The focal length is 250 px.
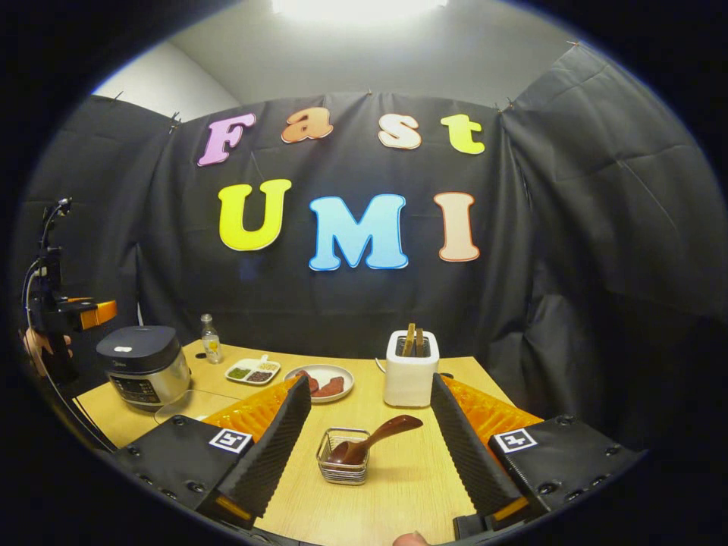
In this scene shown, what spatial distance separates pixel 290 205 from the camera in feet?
2.920

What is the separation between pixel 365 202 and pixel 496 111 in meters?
0.993

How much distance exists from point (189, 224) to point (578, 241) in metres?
1.507

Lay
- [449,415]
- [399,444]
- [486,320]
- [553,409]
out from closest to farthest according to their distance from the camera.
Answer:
1. [449,415]
2. [399,444]
3. [553,409]
4. [486,320]

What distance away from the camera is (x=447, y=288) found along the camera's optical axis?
858 mm

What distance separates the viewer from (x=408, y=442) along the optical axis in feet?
1.181

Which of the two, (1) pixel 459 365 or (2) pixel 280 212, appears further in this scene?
(2) pixel 280 212

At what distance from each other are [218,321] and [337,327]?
1.760ft

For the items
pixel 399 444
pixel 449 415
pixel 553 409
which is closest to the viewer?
pixel 449 415

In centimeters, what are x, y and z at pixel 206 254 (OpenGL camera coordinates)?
(-66.9, 9.2, -87.9)

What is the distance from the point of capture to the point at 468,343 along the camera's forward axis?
857 mm

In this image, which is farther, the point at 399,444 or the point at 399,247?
the point at 399,247

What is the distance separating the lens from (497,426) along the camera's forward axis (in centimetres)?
6.9

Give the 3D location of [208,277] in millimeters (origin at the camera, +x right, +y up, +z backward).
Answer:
(-666, -17, -890)

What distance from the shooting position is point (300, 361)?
779 mm

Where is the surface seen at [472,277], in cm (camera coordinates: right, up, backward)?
(40.5, -2.0, -85.4)

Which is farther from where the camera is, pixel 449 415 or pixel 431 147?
pixel 431 147

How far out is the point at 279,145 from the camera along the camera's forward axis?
2.864 feet

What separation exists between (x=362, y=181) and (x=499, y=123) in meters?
0.832

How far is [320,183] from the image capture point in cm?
89.2

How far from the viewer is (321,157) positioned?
0.891 meters

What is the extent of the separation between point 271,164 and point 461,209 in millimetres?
795

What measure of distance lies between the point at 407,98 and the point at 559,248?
102.5cm
